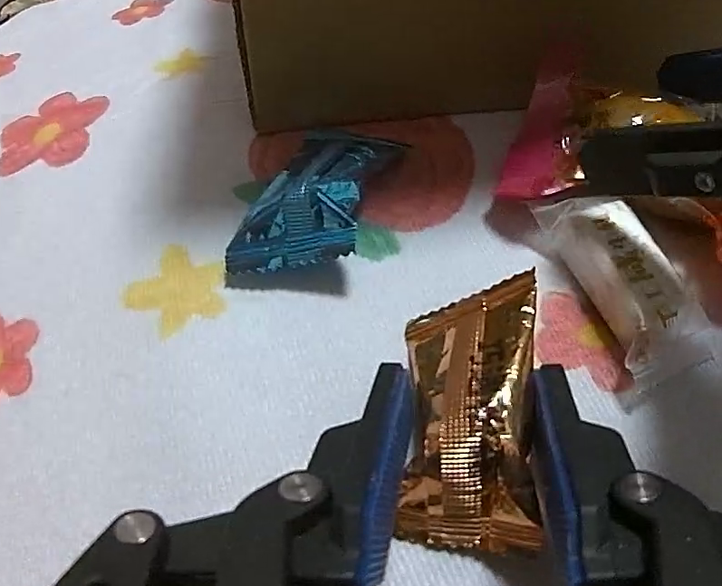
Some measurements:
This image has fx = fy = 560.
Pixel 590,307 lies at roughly 6 inches from the camera.
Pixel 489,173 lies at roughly 7 inches from the camera.
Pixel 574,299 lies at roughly 6 inches from the camera.
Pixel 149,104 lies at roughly 8 inches from the camera.
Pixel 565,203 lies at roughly 6 inches from the camera.
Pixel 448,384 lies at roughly 5 inches from the camera.
